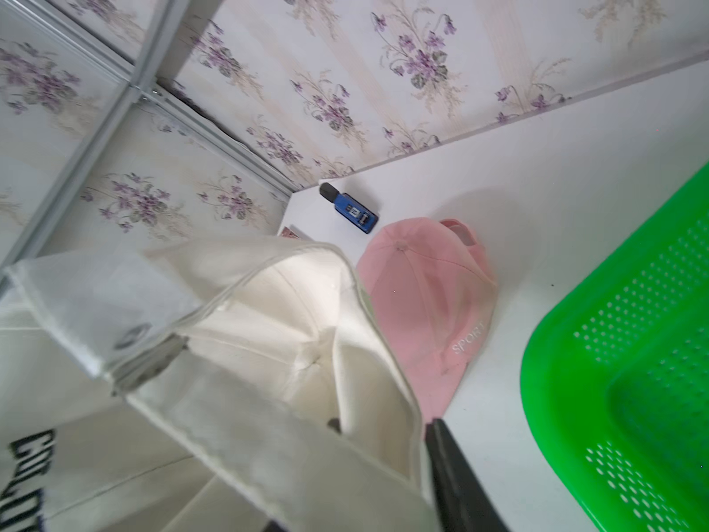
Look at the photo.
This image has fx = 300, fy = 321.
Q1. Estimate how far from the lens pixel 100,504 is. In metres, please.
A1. Its depth is about 0.14m.

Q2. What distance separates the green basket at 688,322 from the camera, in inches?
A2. 8in, roughly.

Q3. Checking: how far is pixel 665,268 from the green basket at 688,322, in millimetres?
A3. That's roughly 67mm.

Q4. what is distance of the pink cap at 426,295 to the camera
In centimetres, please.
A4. About 31cm.

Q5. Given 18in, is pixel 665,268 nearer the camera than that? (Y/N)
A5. Y

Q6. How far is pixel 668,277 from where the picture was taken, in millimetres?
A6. I'd estimate 195mm.

